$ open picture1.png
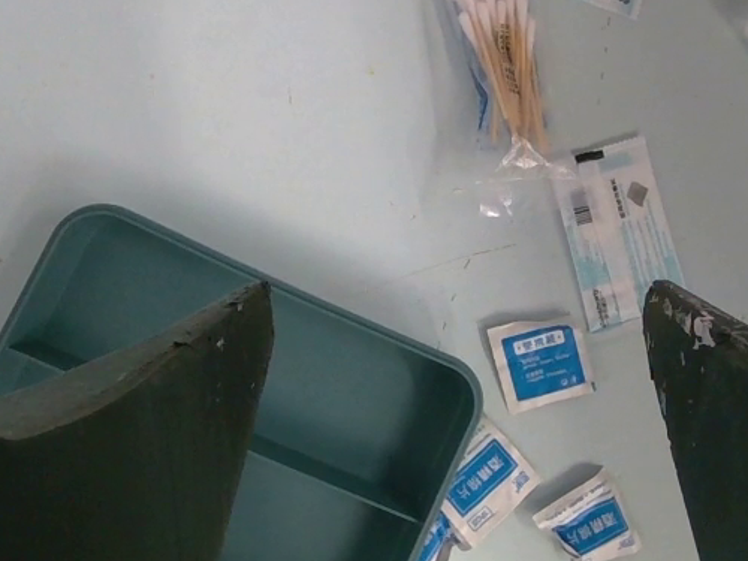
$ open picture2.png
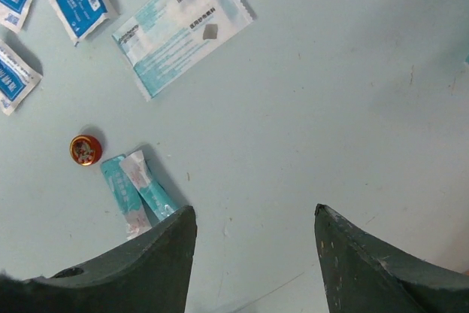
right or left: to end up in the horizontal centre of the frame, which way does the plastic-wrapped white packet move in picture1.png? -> left
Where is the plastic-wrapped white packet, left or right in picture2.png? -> left
